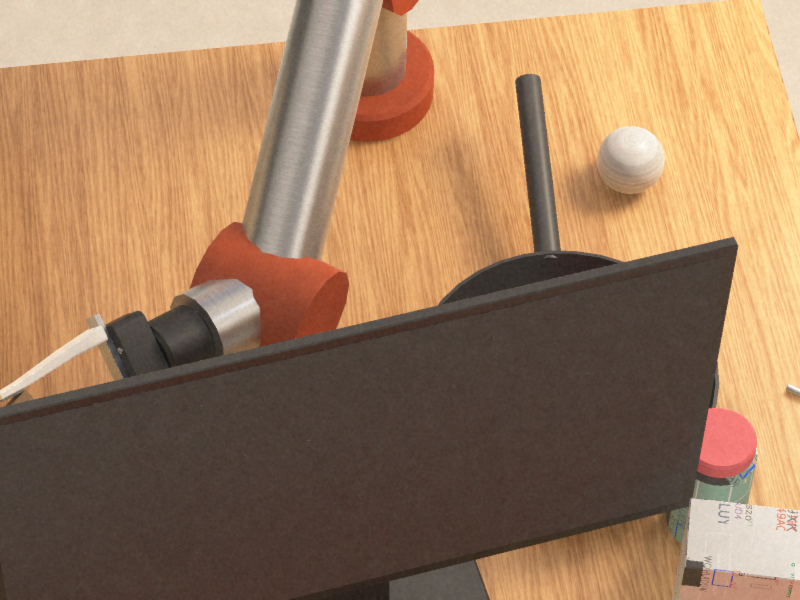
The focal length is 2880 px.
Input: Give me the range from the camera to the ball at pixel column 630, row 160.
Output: 2.39 m
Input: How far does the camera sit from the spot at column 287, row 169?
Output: 2.22 m
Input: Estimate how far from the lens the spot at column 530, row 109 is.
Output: 2.40 m
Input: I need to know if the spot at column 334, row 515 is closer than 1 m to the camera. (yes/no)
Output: no
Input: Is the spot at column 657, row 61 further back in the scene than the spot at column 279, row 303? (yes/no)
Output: yes
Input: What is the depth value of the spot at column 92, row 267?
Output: 2.38 m
